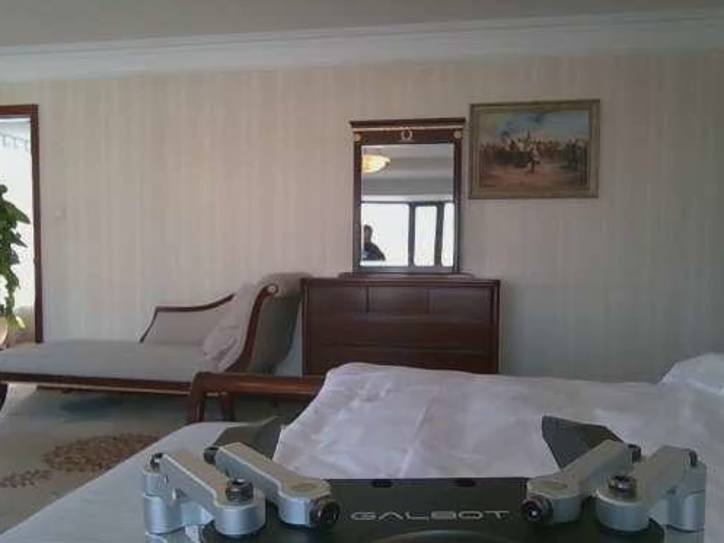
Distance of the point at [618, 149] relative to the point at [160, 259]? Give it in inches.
approximately 122.4 inches
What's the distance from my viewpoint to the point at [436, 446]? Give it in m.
approximately 1.033 meters
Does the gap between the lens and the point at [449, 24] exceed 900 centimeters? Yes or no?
no
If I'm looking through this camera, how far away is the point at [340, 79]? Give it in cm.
approximately 382.3 centimeters
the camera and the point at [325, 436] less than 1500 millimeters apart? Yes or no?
yes
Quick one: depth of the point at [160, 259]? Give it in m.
approximately 4.065 meters
